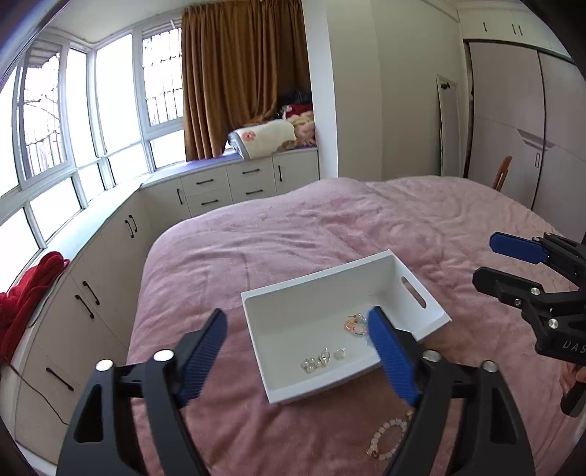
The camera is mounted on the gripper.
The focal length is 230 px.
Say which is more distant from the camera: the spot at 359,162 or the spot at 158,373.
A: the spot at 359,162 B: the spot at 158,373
A
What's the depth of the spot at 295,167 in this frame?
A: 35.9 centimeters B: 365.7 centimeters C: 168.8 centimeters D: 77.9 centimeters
C
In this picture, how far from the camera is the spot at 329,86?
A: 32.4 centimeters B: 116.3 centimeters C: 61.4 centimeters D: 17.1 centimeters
B
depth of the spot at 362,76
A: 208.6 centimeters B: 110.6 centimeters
B
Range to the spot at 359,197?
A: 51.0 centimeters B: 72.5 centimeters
B
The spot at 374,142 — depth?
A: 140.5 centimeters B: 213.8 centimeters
A
